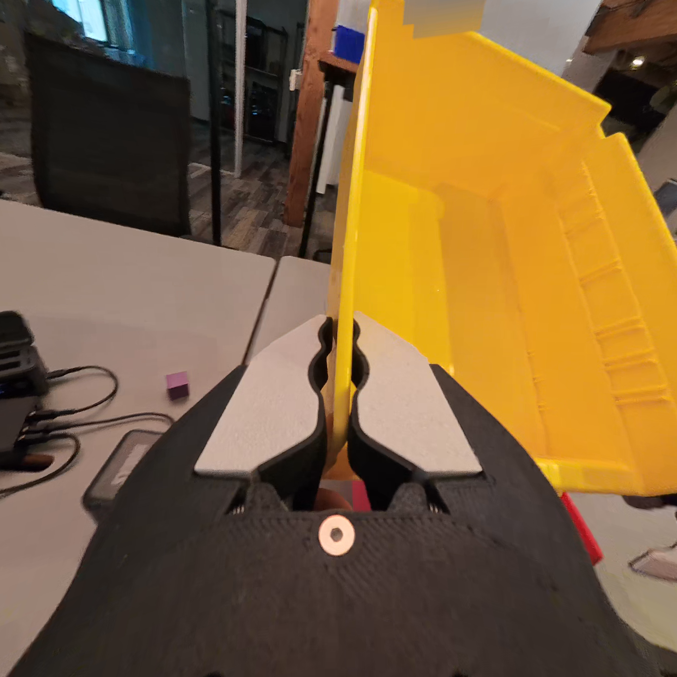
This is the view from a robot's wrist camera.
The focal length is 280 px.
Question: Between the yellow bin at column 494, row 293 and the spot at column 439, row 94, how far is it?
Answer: 6.6in.

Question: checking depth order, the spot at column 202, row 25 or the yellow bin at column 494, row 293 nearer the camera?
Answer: The yellow bin at column 494, row 293.

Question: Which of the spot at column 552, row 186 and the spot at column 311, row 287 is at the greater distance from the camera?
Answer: The spot at column 311, row 287.

